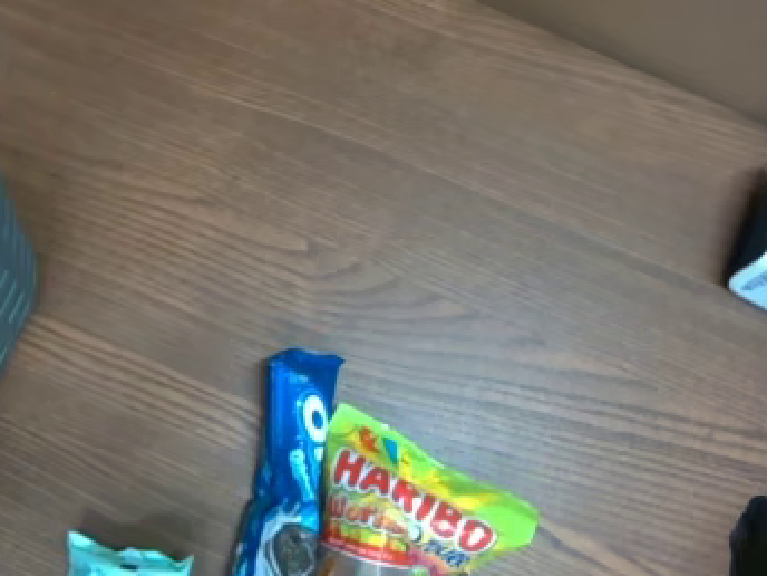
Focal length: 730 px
The up/down offset of the blue packet located at (275, 559) from the tool axis, in the gripper frame, is 27.3 cm down.
The forward distance from the fingertips along the approach axis to the blue packet located at (275, 559) is 25.1 cm.
The lateral correction needed for the blue packet located at (275, 559) is to the left.
